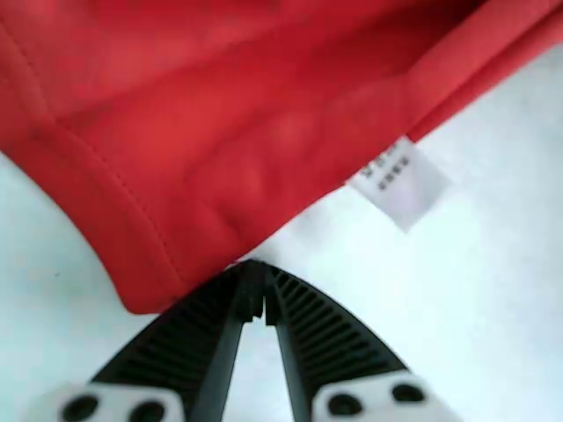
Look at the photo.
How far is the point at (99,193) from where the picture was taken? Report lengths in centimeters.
10.6 cm.

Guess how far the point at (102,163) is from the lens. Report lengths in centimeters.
10.4 cm.

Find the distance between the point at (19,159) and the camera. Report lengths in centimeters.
10.4 cm.

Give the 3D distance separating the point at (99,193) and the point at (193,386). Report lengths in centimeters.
5.6 cm.

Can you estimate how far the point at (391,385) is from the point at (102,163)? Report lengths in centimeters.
8.6 cm.

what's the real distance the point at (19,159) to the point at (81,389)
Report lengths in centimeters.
6.4 cm.

